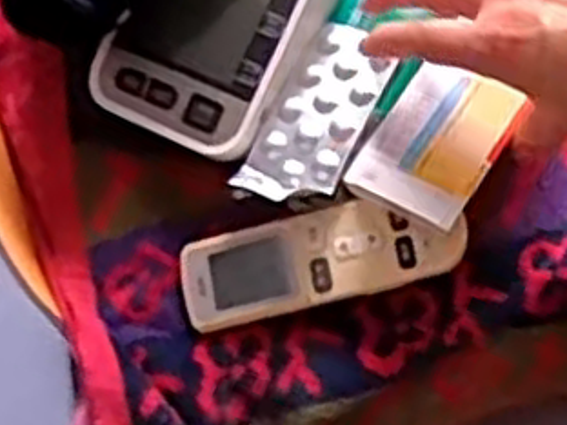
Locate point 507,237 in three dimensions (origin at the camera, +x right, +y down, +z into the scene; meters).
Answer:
(0.124, 0.013, 0.630)

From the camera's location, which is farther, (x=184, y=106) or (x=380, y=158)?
(x=184, y=106)

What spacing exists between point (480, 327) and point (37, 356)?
0.760 feet

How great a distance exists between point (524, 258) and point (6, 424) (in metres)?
0.283

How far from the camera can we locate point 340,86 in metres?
0.645

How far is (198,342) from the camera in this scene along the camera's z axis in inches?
25.26

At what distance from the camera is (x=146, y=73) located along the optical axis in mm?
679

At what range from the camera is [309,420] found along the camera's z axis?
0.613m

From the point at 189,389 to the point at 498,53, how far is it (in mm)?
245

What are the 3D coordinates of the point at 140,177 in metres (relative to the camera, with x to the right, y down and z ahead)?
(-0.081, -0.020, 0.673)

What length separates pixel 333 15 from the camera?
0.682m

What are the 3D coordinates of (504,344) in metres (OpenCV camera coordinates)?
(0.120, 0.072, 0.620)

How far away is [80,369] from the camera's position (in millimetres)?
624

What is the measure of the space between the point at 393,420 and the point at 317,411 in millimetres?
50

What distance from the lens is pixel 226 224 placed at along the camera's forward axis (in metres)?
0.652

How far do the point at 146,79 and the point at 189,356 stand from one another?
0.164 meters

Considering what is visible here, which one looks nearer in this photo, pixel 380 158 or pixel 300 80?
pixel 380 158

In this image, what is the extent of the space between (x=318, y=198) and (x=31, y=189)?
0.178 m

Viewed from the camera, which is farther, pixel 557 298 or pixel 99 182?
pixel 99 182

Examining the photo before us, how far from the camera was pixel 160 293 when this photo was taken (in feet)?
2.144

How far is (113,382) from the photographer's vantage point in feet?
2.014
